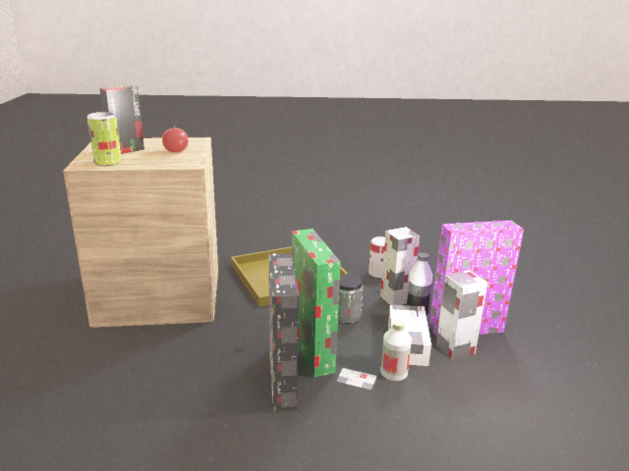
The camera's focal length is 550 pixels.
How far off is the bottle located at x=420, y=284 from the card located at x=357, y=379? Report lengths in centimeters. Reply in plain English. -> approx 34 centimeters
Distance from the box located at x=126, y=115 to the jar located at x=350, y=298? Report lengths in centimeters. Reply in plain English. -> Around 77 centimeters, point to point.
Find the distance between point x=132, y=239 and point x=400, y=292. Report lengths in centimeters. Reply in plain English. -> About 77 centimeters apart.
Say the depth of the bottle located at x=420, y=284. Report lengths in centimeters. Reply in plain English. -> The camera is 151 centimeters from the bottle located at x=420, y=284.
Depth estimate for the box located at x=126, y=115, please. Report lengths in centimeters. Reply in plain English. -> Somewhere near 145 centimeters.
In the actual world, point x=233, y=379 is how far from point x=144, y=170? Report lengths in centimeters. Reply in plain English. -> The distance is about 55 centimeters.
